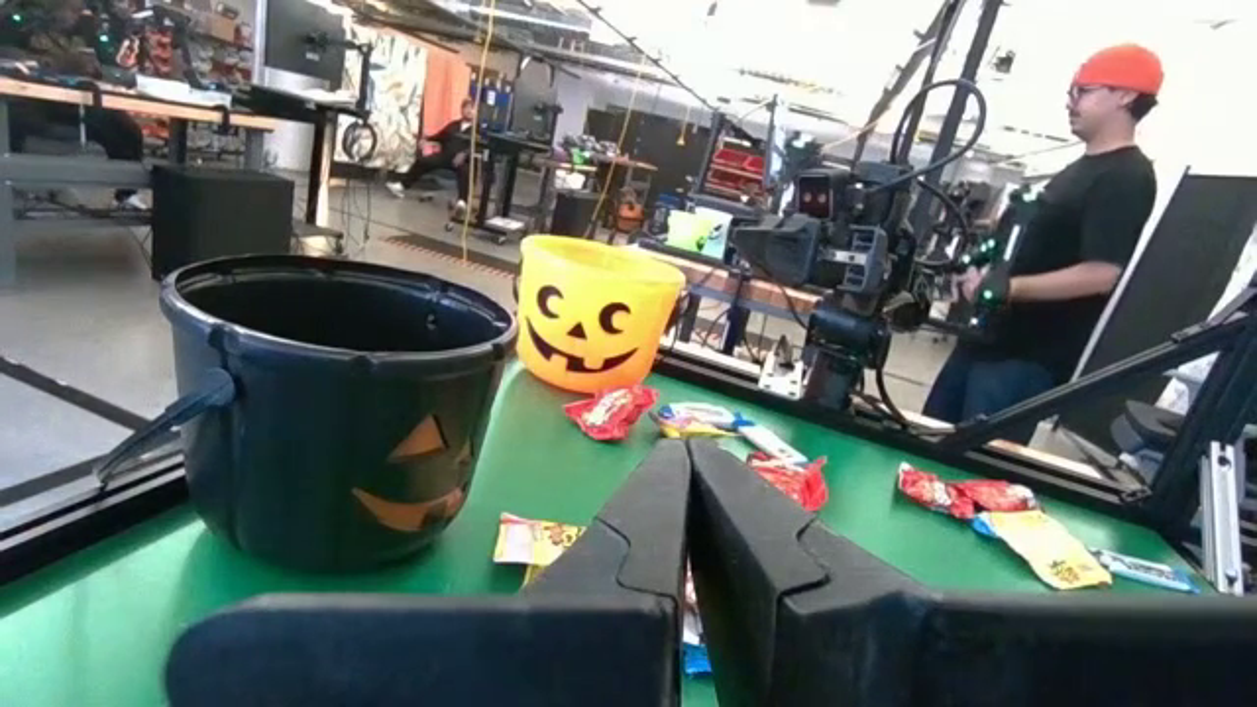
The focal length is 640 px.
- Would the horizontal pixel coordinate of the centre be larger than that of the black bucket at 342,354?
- Yes.
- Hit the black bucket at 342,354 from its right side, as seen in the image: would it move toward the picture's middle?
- No.
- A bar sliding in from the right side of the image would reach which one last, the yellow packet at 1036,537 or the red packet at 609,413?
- The red packet.
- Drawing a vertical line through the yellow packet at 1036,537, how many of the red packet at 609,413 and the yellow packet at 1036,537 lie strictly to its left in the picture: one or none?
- One.
